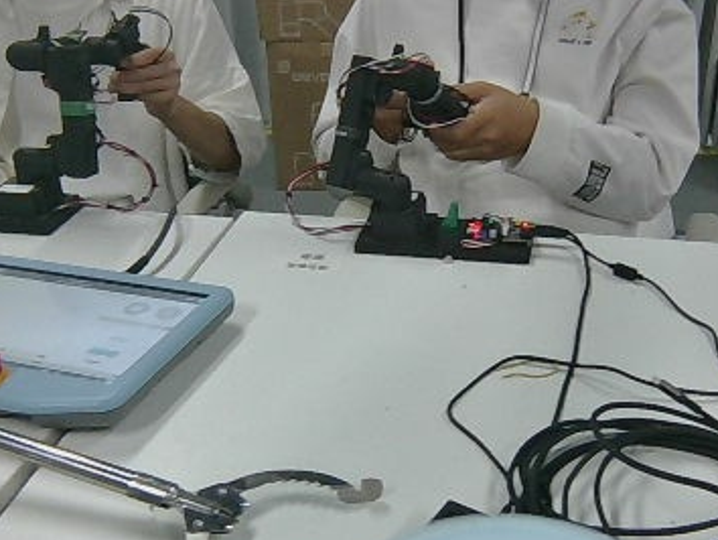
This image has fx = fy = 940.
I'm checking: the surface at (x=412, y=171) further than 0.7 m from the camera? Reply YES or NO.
YES.
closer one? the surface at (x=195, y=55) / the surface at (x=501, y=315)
surface at (x=501, y=315)
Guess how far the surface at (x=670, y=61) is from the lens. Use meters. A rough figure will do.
1.3
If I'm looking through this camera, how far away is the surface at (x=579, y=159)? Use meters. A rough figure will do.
1.2
